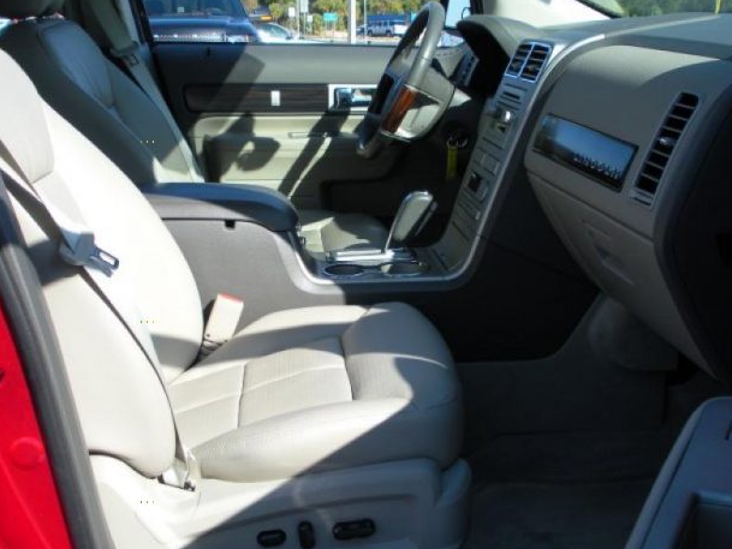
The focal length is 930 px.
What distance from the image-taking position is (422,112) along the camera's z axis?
2688 millimetres

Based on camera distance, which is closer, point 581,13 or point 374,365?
point 374,365

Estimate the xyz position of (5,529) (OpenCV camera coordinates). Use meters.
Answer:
(-0.47, 0.33, 1.21)

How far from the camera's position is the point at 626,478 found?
2.15m

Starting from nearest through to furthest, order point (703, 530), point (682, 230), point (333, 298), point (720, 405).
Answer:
1. point (703, 530)
2. point (720, 405)
3. point (682, 230)
4. point (333, 298)

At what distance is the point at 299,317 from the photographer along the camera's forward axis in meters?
2.06

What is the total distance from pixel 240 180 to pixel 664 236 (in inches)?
84.8

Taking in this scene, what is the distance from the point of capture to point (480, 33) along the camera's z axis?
2738 mm

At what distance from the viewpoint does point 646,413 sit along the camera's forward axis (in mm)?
2147

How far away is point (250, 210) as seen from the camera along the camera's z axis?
2.16 metres

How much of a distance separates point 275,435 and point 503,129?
3.65ft

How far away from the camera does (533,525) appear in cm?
199

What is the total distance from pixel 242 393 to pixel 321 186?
1.79 metres

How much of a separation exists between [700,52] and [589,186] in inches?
12.4

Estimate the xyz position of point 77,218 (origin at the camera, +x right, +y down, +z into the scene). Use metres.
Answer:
(-0.47, -0.09, 1.52)

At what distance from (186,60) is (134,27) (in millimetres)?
256

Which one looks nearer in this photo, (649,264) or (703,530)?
(703,530)

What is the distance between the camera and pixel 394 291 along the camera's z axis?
2.17 meters

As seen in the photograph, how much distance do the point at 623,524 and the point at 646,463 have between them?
22cm

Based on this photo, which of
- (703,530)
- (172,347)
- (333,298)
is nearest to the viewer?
(703,530)

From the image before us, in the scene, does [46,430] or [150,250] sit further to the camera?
[150,250]

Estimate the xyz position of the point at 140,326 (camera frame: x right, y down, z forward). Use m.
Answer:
(-0.36, 0.08, 1.47)

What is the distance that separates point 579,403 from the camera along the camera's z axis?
2.16 meters
